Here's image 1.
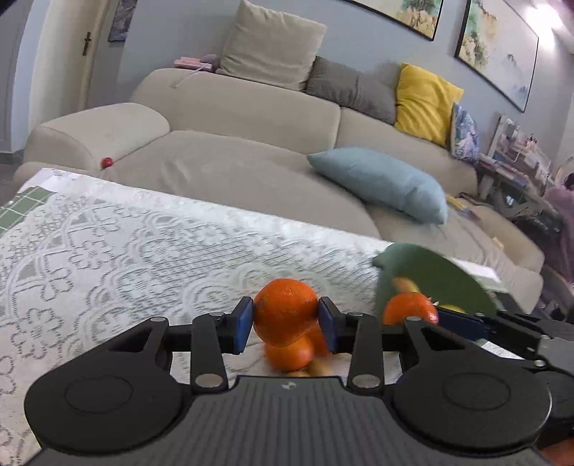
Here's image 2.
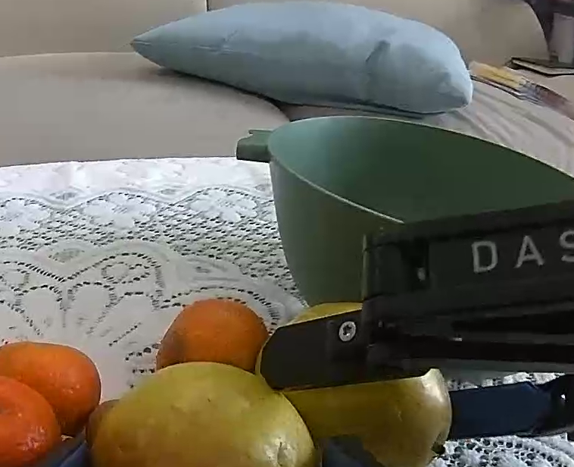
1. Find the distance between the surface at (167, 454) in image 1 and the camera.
about 3.5 centimeters
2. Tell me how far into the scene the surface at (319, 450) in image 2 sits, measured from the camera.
about 15.2 centimeters
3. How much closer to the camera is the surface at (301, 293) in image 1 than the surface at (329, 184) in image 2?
19.9 centimeters
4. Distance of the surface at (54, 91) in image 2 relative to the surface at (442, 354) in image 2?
about 66.1 centimeters
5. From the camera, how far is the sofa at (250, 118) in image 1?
about 109.2 centimeters
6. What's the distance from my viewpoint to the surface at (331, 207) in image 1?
about 65.5 centimeters
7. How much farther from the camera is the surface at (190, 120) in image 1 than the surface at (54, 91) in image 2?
40.1 centimeters
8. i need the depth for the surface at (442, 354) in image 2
about 11.6 centimeters
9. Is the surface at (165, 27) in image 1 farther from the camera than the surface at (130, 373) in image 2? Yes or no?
yes
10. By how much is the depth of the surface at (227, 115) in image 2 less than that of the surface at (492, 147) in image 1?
75.4 centimeters
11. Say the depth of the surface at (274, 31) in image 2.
about 72.7 centimeters
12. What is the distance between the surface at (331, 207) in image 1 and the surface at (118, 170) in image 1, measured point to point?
about 54.1 centimeters
